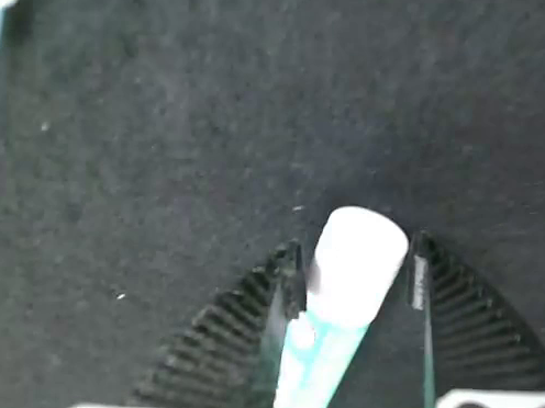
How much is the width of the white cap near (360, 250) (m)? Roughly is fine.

About 0.02 metres.

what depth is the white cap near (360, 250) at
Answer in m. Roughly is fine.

0.12 metres.

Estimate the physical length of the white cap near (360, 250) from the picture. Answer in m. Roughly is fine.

It's about 0.03 metres long.

